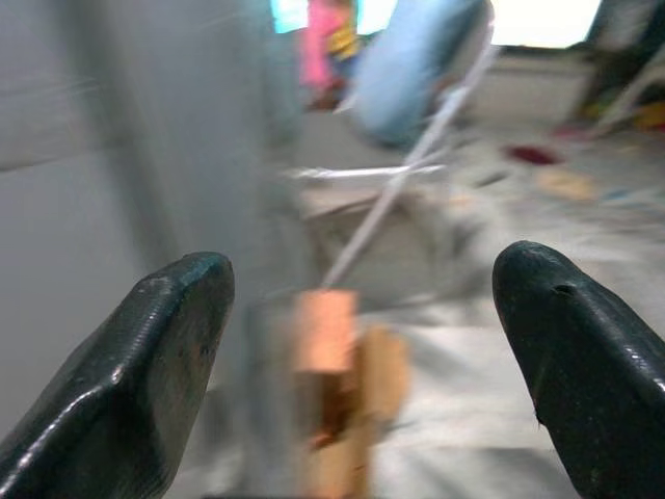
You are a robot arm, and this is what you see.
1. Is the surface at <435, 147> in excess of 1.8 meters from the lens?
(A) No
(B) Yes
(A)
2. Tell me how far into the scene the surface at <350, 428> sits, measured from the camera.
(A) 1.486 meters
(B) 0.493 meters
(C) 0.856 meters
(C)
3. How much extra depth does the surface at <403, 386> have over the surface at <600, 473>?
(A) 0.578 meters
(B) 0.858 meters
(B)
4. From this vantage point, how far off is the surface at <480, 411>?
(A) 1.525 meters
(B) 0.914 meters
(B)
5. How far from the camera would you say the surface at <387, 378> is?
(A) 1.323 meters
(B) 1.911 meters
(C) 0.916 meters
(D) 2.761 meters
(C)
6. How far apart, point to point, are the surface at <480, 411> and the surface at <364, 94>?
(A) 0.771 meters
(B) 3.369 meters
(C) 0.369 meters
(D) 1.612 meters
(A)
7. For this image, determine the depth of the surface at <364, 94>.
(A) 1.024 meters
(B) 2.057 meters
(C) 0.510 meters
(A)
